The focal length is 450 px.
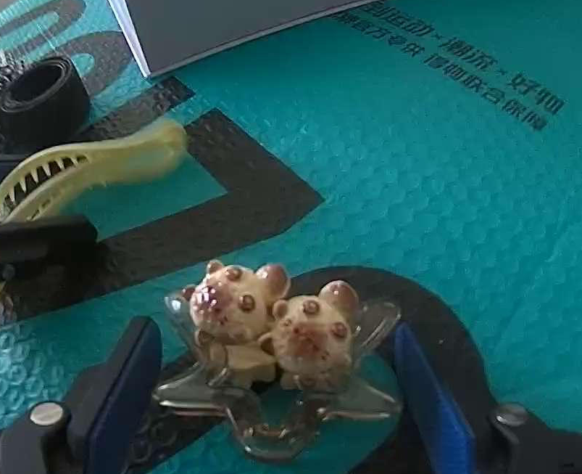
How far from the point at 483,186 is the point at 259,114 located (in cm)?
9.1

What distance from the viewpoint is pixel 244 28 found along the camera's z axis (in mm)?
197

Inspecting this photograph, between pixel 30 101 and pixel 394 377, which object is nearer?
pixel 394 377

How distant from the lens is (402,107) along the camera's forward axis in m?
0.17

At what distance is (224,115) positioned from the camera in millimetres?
174

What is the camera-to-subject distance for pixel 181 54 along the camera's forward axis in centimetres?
19.3

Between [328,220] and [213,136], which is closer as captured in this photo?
[328,220]

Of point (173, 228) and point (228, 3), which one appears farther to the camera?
point (228, 3)

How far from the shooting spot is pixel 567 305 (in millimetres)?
116

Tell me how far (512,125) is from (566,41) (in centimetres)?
8.8

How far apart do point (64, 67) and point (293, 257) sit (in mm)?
142

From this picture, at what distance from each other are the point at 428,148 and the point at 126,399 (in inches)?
5.08

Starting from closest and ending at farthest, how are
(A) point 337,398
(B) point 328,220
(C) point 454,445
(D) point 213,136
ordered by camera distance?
(C) point 454,445
(A) point 337,398
(B) point 328,220
(D) point 213,136

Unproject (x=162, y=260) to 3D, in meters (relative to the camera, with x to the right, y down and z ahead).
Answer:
(-0.041, 0.008, 0.139)

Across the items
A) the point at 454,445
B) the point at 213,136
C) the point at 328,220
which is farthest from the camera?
the point at 213,136

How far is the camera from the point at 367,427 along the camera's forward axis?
106 millimetres

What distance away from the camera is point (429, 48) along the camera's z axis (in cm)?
18.7

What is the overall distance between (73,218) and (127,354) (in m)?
0.07

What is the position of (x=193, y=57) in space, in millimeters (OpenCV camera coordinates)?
(-47, -86, 197)

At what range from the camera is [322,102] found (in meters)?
0.17

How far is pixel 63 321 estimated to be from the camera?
12.9 centimetres

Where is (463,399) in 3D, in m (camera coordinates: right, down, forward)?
(0.034, 0.033, 0.079)
